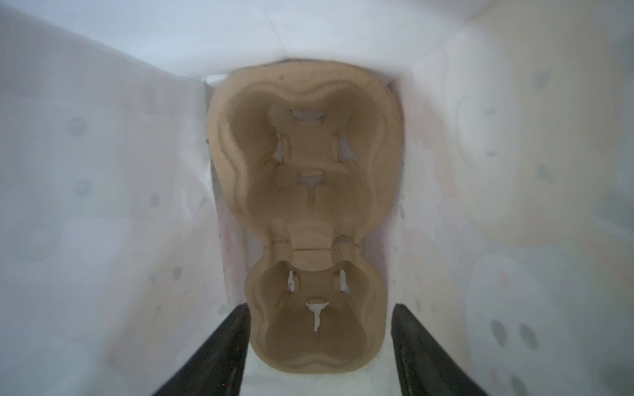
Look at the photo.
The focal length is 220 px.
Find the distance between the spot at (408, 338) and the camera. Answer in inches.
2.8 inches
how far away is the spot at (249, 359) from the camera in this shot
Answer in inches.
3.1 inches
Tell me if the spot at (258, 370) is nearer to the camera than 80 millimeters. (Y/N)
N
